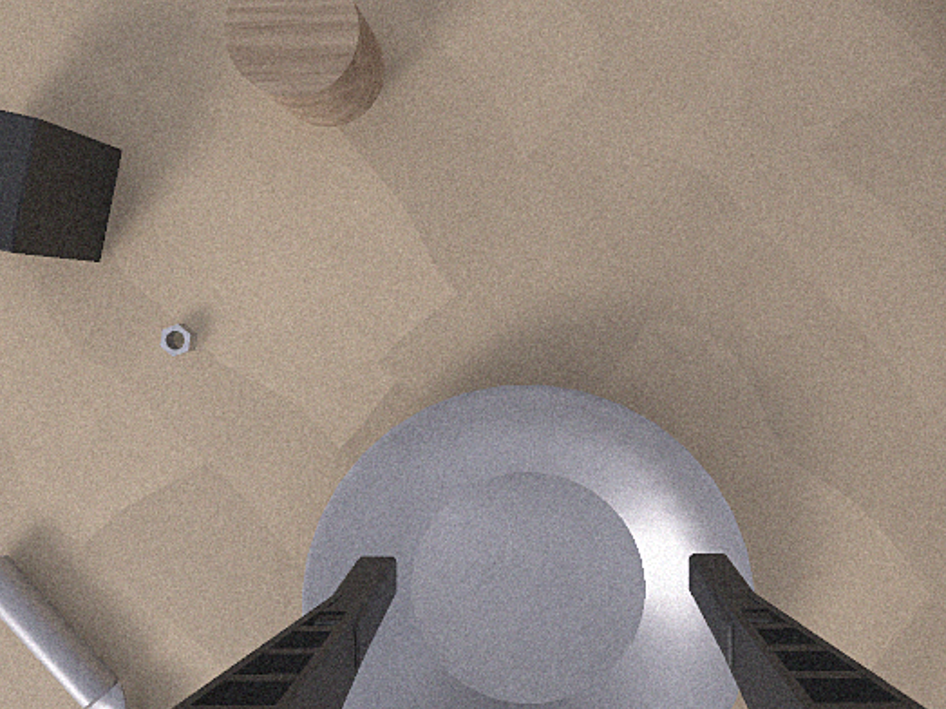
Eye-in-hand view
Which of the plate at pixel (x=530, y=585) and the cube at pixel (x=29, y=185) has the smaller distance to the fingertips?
the plate
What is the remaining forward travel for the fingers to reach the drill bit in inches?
2.3 inches
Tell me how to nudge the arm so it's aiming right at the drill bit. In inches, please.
6.4 inches to the left and 1.9 inches down
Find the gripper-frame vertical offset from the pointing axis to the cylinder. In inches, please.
5.5 inches up
